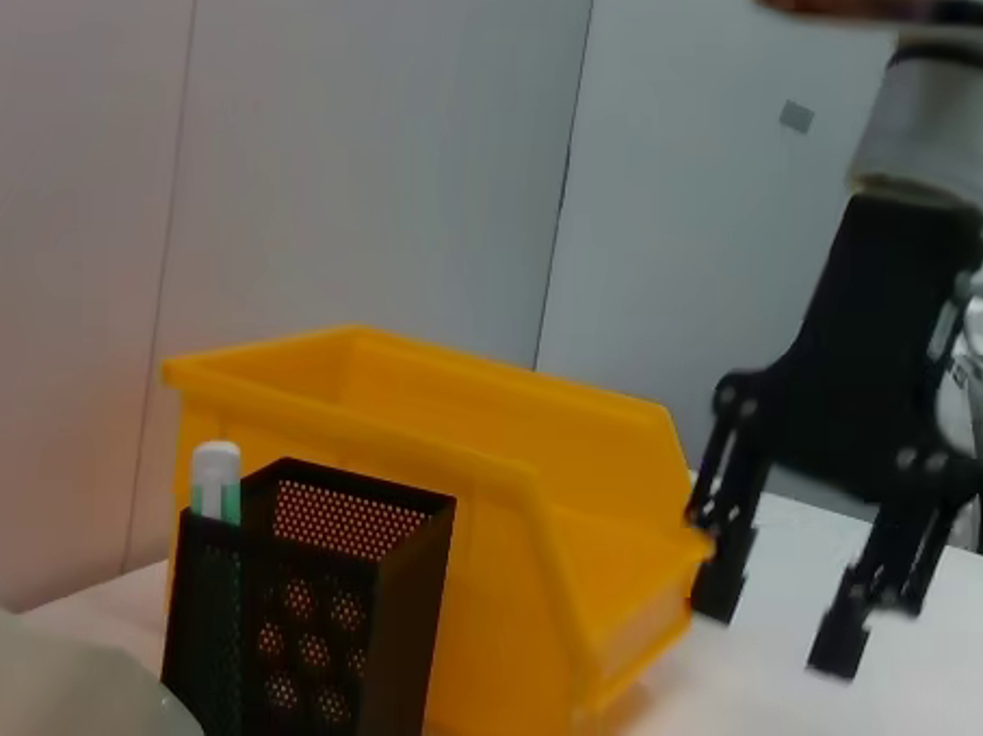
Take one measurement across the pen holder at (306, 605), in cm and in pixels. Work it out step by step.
True size ≈ 9.4 cm
Edges: (172, 585), (435, 625)
Apparent size = sqrt((435 - 172)^2 + (625 - 585)^2) = 266 px
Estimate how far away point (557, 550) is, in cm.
49.6
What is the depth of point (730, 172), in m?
1.077
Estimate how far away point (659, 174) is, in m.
1.060
